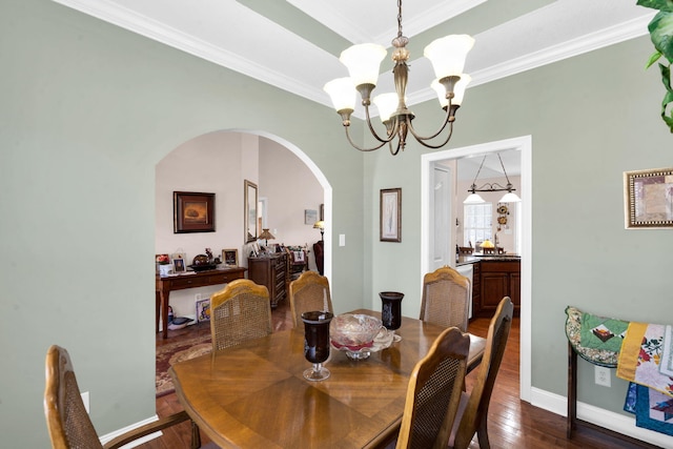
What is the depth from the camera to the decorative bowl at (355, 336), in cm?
154.7
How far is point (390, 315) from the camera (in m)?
1.791
